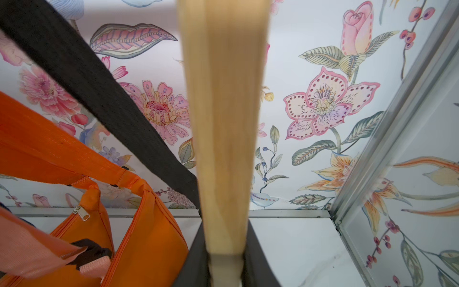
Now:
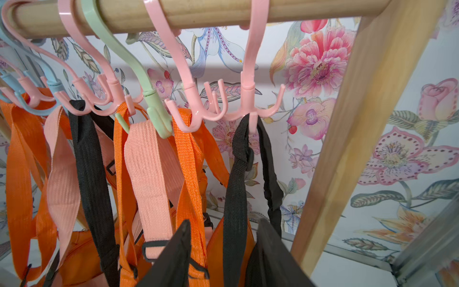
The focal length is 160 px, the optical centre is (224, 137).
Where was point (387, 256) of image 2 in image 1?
[326, 204]
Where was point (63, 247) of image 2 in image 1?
out of view
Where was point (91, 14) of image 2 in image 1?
out of view
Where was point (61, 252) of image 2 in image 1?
out of view
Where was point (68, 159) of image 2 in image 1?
out of view
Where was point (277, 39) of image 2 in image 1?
out of view
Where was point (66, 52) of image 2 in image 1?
out of view
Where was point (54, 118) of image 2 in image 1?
out of view
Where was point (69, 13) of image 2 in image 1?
out of view
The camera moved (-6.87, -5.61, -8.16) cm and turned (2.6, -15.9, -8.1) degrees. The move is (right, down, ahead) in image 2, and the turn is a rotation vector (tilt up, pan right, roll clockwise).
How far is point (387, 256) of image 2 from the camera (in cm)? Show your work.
Same point in image 1: (326, 204)
Lens distortion: small, but non-square pixels can throw off triangulation
Estimated depth ~ 46.3 cm
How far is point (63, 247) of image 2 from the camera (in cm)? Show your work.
Same point in image 1: out of view, so can't triangulate
Estimated depth ~ 25.1 cm
